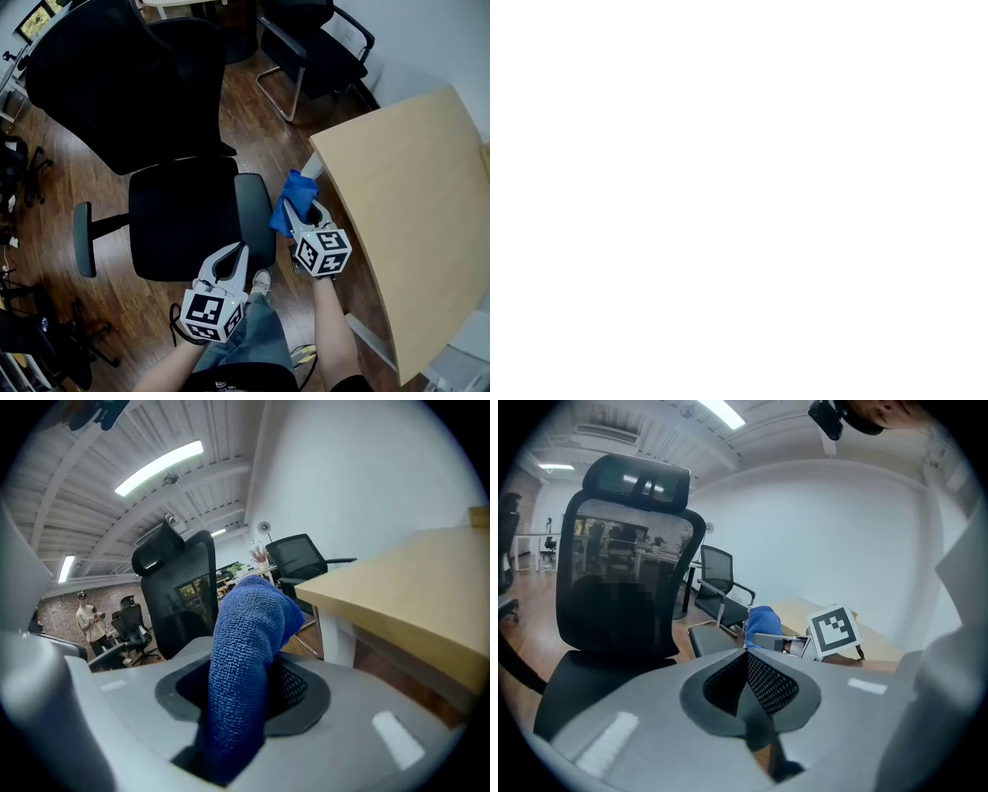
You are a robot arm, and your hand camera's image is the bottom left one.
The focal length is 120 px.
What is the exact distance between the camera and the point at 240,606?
3.34 inches

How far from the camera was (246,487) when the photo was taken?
2.232 m

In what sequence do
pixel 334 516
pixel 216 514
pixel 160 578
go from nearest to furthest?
1. pixel 160 578
2. pixel 334 516
3. pixel 216 514

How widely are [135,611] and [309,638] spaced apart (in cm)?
247.0

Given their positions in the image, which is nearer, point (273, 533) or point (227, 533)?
point (273, 533)

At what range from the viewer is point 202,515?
3.165 meters

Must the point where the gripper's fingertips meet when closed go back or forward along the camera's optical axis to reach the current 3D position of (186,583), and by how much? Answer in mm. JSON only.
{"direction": "forward", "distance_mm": 316}

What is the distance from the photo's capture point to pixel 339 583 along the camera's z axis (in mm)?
135

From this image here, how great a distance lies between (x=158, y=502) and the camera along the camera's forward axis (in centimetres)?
156.9

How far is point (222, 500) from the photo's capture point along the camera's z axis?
2.797 m

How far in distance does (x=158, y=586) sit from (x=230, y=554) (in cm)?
447.9

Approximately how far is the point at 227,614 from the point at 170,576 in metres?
0.474

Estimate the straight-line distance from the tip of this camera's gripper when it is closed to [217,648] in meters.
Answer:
0.038

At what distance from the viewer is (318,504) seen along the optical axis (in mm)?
947

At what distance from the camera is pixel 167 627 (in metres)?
0.473

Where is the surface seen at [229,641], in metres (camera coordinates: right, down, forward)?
(-0.008, 0.031, 0.071)

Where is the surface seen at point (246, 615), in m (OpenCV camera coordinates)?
(0.003, 0.015, 0.079)

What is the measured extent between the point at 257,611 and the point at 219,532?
428.9cm

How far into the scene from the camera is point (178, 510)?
247.5 cm

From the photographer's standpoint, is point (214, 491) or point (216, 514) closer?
point (214, 491)

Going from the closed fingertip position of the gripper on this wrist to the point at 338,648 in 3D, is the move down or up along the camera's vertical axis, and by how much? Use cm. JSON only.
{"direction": "down", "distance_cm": 4.9}

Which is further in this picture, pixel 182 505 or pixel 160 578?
pixel 182 505

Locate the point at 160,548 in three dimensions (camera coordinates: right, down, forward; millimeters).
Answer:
(-353, -194, 418)

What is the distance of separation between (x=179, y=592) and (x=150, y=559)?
0.239 meters

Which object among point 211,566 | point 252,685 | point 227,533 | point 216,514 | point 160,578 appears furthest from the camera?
point 227,533

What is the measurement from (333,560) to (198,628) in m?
1.151

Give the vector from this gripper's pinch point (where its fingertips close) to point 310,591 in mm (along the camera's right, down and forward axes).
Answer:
(109, -55, 51)
